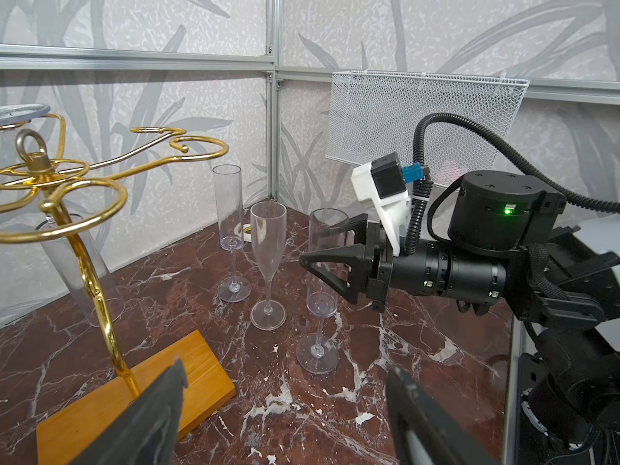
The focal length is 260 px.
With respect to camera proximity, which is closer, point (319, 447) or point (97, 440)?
point (97, 440)

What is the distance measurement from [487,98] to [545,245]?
0.384 meters

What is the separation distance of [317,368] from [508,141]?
0.545 metres

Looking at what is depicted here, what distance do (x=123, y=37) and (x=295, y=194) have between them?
0.604 m

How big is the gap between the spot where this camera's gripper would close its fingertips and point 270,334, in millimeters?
387

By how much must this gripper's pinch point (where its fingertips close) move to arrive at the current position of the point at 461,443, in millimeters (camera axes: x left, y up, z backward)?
(-45, 4, 30)

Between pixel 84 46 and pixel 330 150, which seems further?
pixel 330 150

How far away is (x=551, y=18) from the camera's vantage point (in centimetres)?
47.2

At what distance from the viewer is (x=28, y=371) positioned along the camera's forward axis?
35.3 centimetres

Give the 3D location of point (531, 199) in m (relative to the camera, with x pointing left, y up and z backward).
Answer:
(-0.182, 0.026, -0.236)

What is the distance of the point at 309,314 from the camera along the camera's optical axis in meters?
0.506

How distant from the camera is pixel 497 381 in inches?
17.28

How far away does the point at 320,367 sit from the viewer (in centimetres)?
41.9

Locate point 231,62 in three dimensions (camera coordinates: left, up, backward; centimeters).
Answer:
(20.0, 40.2, -64.0)

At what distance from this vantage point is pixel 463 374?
1.450ft

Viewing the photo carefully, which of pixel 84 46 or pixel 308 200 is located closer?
pixel 84 46

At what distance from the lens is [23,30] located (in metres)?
0.354

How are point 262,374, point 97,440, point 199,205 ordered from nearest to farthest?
point 97,440
point 262,374
point 199,205

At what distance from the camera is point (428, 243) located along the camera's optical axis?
294 mm

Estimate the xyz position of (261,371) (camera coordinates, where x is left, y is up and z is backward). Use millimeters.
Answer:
(77, -203, -403)

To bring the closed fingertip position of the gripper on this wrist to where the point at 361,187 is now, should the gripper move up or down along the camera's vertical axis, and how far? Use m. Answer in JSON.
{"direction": "up", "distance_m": 0.091}

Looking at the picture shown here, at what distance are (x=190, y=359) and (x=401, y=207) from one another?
0.358 metres

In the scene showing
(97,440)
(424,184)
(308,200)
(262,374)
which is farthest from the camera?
(308,200)

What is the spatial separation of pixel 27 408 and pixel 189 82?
24.92 inches

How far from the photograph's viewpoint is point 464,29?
20.96 inches

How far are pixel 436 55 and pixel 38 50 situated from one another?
710 millimetres

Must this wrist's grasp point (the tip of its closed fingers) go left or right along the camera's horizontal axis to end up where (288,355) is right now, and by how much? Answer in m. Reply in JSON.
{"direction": "left", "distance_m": 0.028}
